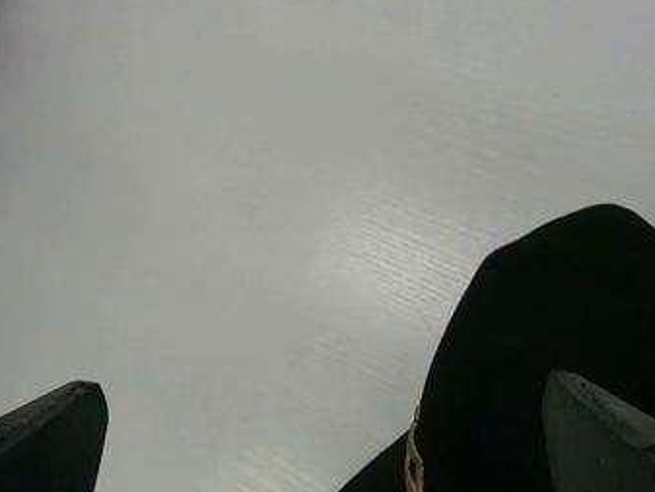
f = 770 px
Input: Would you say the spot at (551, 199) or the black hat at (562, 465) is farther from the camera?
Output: The spot at (551, 199)
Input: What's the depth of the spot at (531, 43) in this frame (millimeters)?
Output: 408mm
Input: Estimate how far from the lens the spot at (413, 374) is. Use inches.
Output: 15.5in
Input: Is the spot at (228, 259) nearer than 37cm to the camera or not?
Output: Nope
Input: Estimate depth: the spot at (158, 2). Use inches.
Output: 21.3in
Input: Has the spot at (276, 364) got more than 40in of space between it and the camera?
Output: Nope
